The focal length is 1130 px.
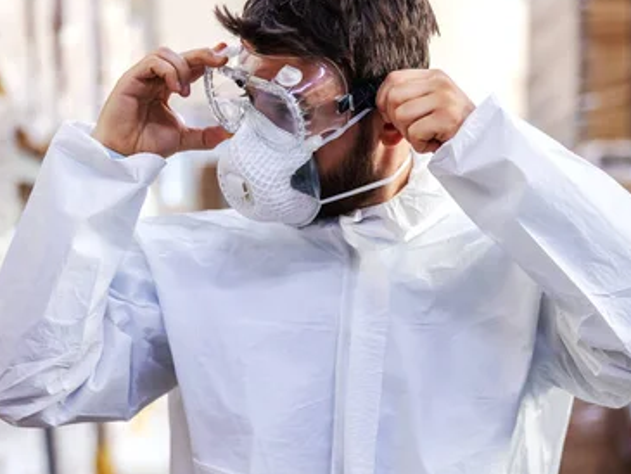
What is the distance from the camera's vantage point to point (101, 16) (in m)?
4.58

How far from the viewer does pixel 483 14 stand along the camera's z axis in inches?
265

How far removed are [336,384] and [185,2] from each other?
559 cm

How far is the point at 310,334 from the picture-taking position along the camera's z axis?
142cm

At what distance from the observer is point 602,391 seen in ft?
4.44

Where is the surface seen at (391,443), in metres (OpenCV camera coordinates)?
(0.09, 0.25, 1.37)

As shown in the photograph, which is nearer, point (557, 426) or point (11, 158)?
point (557, 426)

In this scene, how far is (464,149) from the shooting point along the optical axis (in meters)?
1.27

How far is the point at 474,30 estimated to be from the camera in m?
6.69

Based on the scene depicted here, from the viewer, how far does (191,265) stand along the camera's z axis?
1.48 m

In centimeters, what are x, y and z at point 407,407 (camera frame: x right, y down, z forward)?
(11, 21, 137)

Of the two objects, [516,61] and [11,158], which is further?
[516,61]

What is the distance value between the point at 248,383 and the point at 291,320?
96 mm

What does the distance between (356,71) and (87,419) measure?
0.55 metres

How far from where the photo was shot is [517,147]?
4.11ft

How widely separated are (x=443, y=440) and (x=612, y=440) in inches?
99.6

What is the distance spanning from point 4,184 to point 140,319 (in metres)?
1.68

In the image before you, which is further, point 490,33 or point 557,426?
point 490,33

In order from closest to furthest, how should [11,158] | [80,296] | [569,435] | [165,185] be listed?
1. [80,296]
2. [11,158]
3. [569,435]
4. [165,185]

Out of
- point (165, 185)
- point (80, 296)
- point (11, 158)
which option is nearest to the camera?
point (80, 296)

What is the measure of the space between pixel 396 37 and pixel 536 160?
0.26 m

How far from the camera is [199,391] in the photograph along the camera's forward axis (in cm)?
140

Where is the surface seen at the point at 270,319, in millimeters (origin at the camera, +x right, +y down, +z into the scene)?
(-57, 103, 1427)
